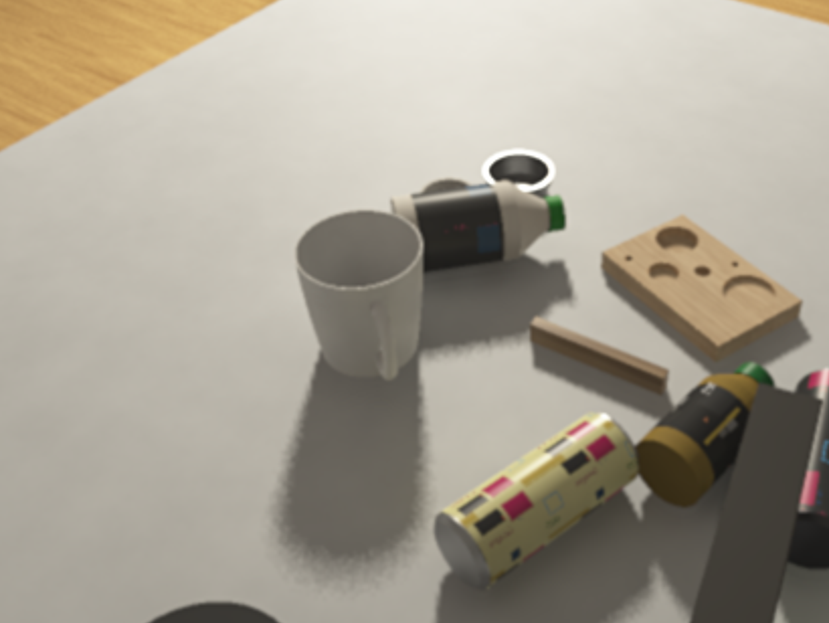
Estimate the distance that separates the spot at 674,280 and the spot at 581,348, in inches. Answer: 5 inches
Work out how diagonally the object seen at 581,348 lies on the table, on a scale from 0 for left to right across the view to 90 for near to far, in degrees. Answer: 35 degrees
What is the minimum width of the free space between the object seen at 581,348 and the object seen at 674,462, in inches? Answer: 1 inch
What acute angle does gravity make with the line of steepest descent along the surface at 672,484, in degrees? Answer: 0 degrees
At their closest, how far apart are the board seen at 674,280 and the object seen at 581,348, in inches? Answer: 2 inches
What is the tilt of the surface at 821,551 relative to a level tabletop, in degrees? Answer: 90 degrees
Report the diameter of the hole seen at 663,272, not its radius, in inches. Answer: 1 inch
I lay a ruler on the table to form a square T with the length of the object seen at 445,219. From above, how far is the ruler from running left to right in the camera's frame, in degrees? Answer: 84 degrees
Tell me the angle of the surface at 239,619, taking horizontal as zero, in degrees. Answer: 0 degrees
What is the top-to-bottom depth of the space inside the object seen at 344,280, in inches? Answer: 3 inches
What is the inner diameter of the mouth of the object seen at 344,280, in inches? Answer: 4 inches
